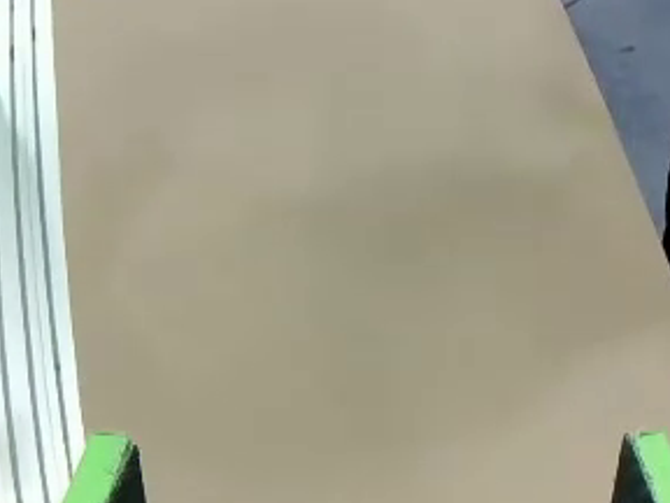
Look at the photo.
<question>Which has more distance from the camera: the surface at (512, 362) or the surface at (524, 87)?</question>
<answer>surface at (524, 87)</answer>
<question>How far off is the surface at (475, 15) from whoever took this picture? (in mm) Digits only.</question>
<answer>953</answer>
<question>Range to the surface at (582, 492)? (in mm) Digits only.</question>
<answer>731</answer>
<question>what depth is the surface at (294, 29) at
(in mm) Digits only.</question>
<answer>921</answer>
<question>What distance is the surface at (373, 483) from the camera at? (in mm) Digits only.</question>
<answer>722</answer>
